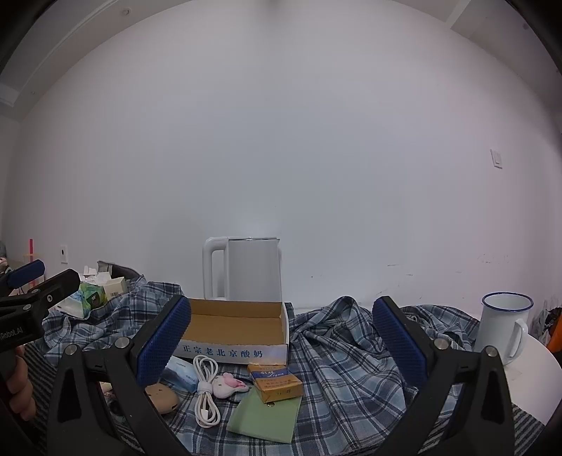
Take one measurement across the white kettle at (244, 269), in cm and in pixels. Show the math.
Real size ≈ 18.5 cm
Edge pixels: (203, 269), (280, 269)
Size in the image = 280 - 203 = 77 px
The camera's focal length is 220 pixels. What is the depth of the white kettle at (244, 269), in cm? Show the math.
Distance from the camera = focal length * real size / size in the image = 220 * 18.5 / 77 = 52.9 cm
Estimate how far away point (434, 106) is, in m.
0.586
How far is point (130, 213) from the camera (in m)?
0.623
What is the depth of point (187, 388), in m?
0.207
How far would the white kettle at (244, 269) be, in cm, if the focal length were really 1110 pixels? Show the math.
Distance from the camera = focal length * real size / size in the image = 1110 * 18.5 / 77 = 266.7 cm
